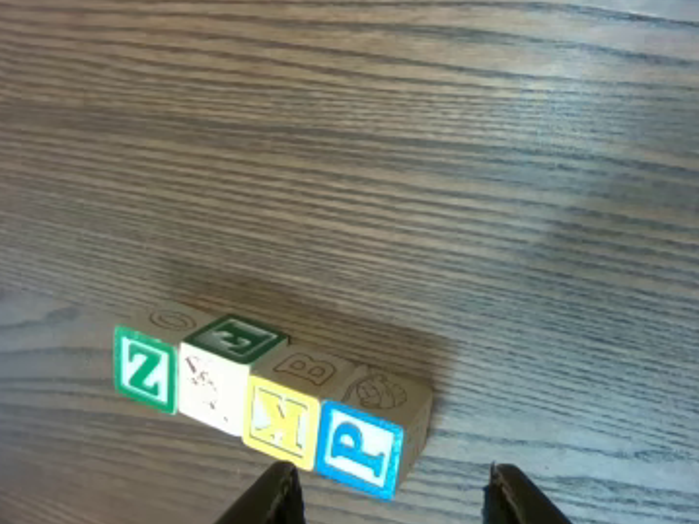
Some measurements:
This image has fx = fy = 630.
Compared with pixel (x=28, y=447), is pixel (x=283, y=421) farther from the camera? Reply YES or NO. NO.
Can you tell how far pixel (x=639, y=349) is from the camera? Around 19.0 centimeters.
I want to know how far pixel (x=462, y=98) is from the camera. Around 19.4 centimeters.
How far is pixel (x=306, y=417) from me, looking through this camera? Around 21.6 centimeters.
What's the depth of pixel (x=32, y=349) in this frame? Around 32.3 centimeters.
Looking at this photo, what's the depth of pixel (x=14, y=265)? Around 31.1 centimeters.
